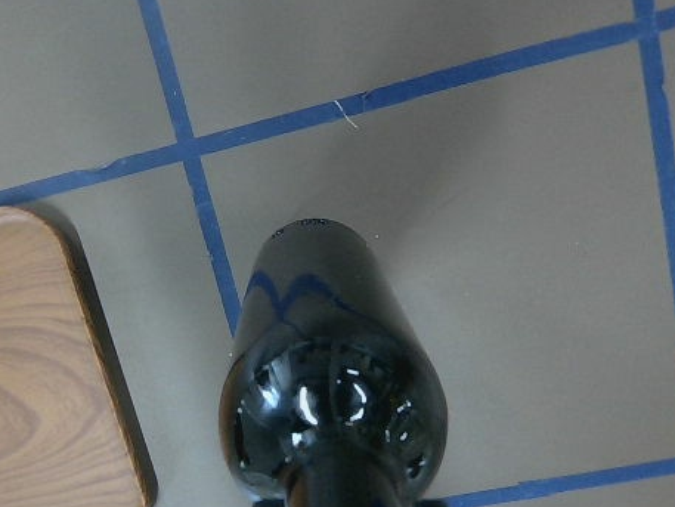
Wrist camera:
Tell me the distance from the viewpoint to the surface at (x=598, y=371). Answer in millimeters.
390 millimeters
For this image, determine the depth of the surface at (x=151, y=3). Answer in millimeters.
366 millimeters
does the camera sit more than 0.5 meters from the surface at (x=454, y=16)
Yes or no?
No
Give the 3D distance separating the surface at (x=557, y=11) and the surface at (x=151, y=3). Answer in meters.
0.209 meters
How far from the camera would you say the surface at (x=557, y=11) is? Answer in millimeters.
356 millimeters
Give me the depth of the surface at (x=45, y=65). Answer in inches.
14.8 inches
